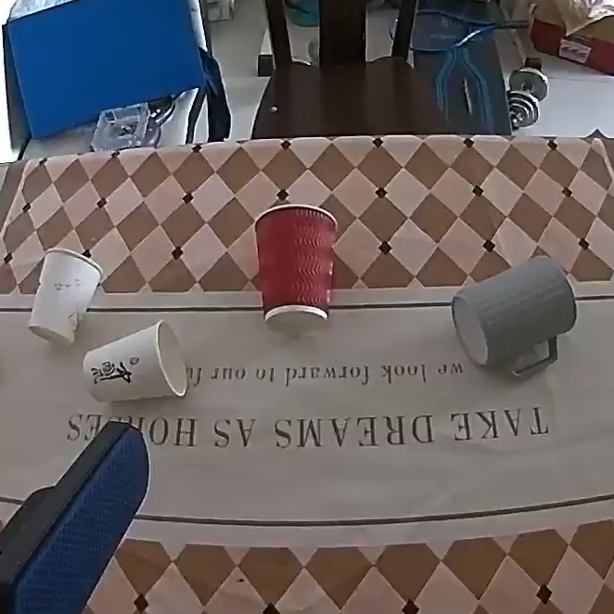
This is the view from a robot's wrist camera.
From the camera's view, a person staring at the grey mug hears 'look at the red ribbed cup @ <296, 237>'. Which way do they turn, left or right?
A: left B: right
A
If this image were shown on a transparent display and viewed from its back, is the plain white cup @ <69, 275> to the right or left of the grey mug?
A: left B: right
B
If this photo were rotated 90 degrees clockwise, would the plain white cup @ <69, 275> be below or above the red ribbed cup @ <296, 237>?
A: below B: above
B
